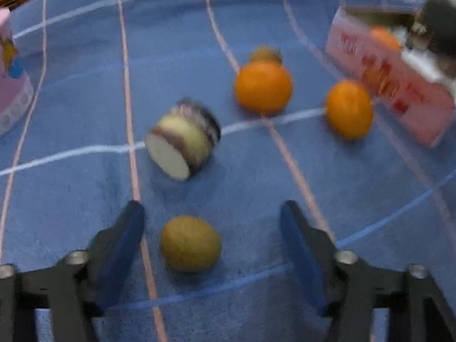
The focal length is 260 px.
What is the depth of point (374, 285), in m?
0.056
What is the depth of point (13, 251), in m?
0.105
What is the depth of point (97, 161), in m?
0.148
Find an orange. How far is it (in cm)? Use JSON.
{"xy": [263, 86], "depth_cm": 16.3}
